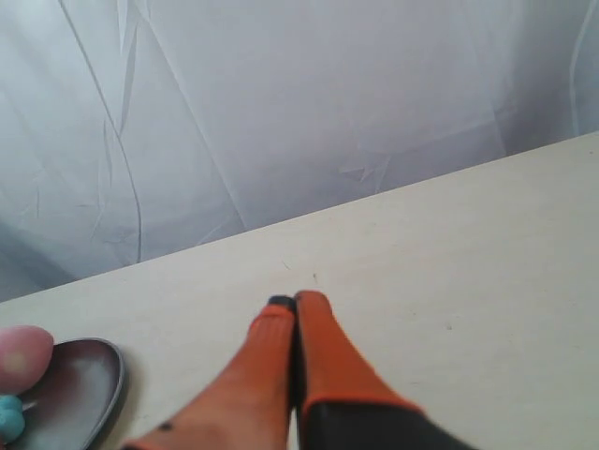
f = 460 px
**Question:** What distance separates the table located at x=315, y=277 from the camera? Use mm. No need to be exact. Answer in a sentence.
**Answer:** The camera depth at the table located at x=315, y=277 is 541 mm.

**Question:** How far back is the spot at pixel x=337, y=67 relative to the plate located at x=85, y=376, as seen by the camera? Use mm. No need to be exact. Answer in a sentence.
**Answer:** Seen from the camera, the spot at pixel x=337, y=67 lies further off than the plate located at x=85, y=376 by about 203 mm.

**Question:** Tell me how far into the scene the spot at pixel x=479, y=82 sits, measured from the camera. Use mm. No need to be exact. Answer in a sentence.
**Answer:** The distance from the camera to the spot at pixel x=479, y=82 is 702 mm.

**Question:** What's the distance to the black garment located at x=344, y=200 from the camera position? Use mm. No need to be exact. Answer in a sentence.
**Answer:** I'd need a view that shows the black garment, and this one doesn't.

